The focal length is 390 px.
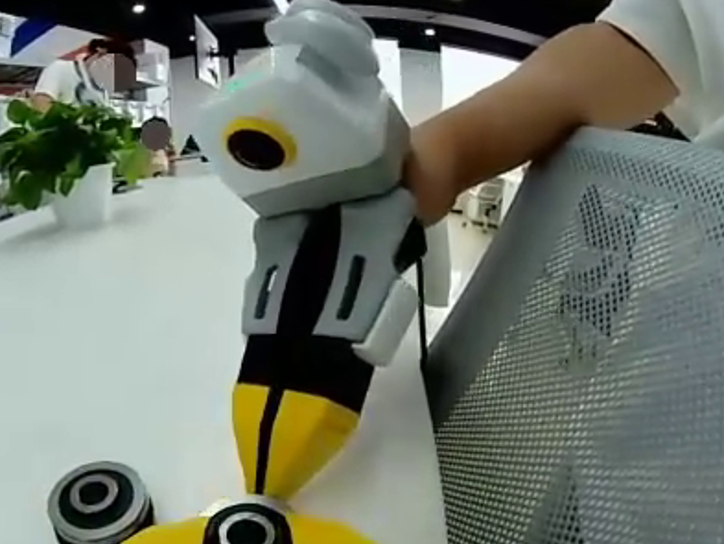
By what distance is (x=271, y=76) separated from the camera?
0.122 metres

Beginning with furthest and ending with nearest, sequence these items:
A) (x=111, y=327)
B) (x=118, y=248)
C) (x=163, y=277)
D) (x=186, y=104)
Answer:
(x=186, y=104) → (x=118, y=248) → (x=163, y=277) → (x=111, y=327)

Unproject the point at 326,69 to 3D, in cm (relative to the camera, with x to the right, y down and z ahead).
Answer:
(-0.8, -7.6, 13.2)

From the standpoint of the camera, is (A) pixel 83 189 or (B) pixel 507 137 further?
(A) pixel 83 189

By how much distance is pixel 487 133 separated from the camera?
0.770ft

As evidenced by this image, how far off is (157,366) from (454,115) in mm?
254

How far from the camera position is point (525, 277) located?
22.5 centimetres

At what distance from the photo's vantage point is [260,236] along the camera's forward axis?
18.7 centimetres

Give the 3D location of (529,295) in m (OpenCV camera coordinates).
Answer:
(0.100, 0.010, 0.216)

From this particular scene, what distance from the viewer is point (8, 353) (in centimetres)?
20.8

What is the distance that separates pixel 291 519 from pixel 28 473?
140 millimetres

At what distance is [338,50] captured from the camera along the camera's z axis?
130 mm

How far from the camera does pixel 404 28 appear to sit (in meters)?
4.985

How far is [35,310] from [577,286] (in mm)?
442

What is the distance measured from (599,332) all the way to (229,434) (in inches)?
7.46

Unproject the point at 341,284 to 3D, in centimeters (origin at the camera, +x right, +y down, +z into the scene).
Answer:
(-0.8, 0.5, 14.7)

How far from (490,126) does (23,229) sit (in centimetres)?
100.5

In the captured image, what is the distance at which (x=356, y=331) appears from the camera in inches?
5.33

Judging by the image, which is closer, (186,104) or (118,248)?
(118,248)

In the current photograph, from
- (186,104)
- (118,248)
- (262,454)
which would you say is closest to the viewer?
(262,454)

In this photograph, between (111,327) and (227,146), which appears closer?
(227,146)

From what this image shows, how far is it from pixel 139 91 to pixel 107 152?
4.080m

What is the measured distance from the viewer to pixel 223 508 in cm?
11.2
